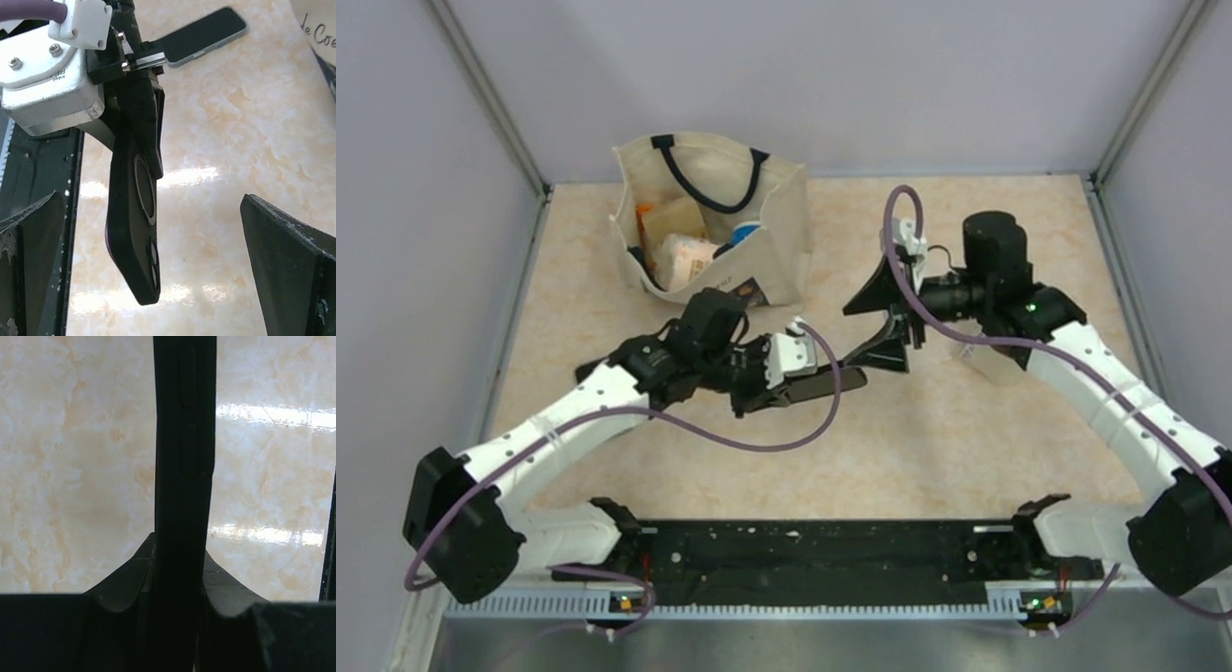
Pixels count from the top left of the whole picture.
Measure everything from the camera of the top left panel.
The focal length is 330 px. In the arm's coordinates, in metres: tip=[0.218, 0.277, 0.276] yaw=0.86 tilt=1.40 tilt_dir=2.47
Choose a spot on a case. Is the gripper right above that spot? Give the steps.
Case: pixel (135, 201)
Spot straight below the gripper: (196, 288)
Offset right in the image: about -0.022 m
Offset up in the image: about 0.024 m
Image right, in the arm's axes = (cos(yaw), sin(yaw)) = (cos(0.86), sin(0.86)) = (0.652, 0.758)
Image up, in the arm's axes = (-sin(yaw), cos(yaw)) = (-0.758, 0.652)
Move = offset right * image right + offset up * image up = -0.022 * (0.652, 0.758) + 0.024 * (-0.758, 0.652) = (-0.033, -0.001) m
Target = tip + move = (0.218, 0.277) + (-0.033, -0.001) = (0.185, 0.276) m
Distance to move = sqrt((-0.033)^2 + (-0.001)^2) = 0.033 m
Lined up (within 0.02 m)? 0.033 >= 0.02, so no
